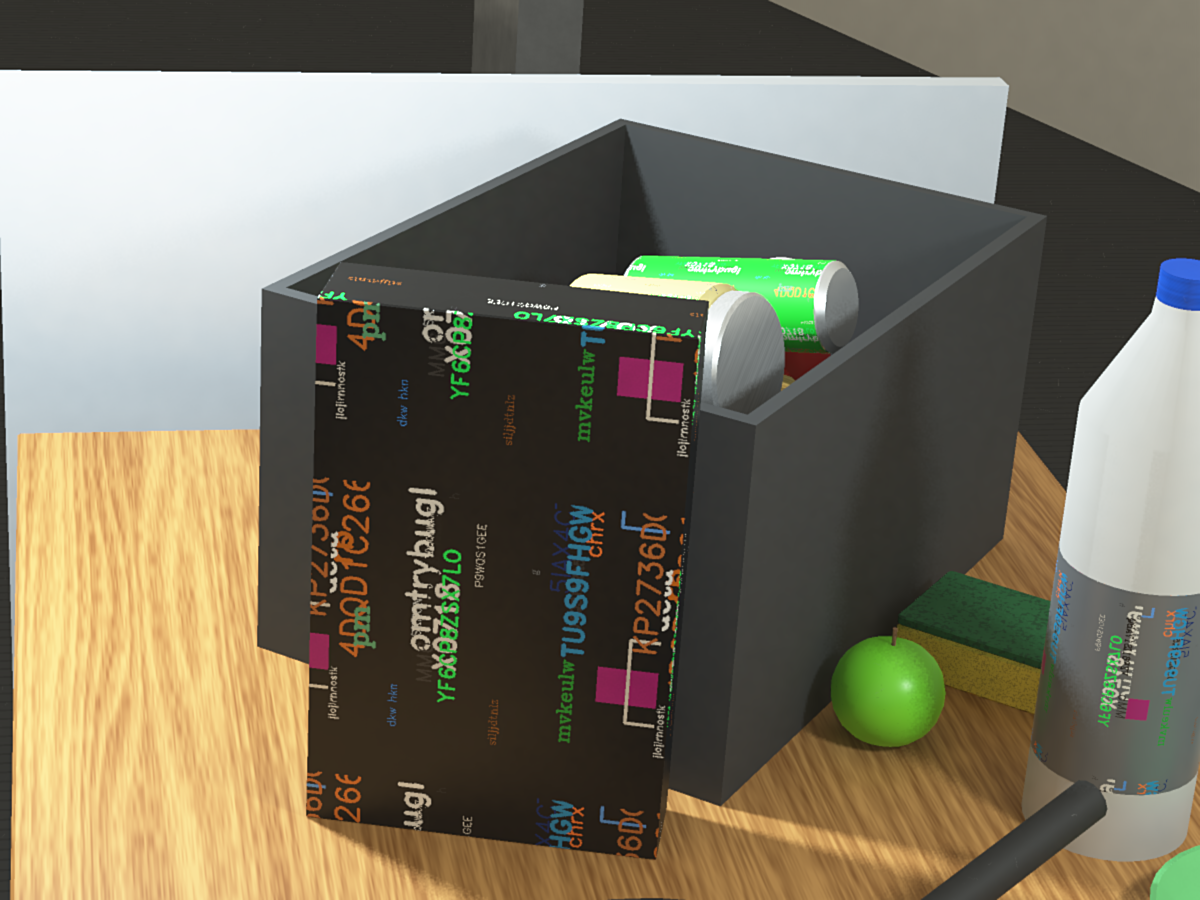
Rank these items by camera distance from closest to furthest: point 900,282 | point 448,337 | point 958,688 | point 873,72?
point 448,337 → point 958,688 → point 900,282 → point 873,72

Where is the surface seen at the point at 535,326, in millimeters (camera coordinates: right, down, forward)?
(-30, -58, 1286)

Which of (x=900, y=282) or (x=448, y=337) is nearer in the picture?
(x=448, y=337)

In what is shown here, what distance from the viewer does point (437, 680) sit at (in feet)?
4.49

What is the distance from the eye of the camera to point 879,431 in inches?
59.62

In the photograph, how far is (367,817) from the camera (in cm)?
140.6

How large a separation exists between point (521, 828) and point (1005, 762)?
11.25 inches

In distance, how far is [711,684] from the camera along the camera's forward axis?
4.668 ft

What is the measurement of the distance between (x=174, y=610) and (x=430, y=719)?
0.938 ft

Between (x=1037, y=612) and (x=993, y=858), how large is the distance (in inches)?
12.54

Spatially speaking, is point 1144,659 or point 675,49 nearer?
point 1144,659

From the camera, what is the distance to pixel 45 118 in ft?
6.07

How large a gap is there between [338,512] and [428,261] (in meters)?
0.31

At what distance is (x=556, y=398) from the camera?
4.262 feet

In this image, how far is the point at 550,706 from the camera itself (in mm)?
1366

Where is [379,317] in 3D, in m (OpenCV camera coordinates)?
(-0.104, -0.063, 1.294)

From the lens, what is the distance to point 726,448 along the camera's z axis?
1.37m
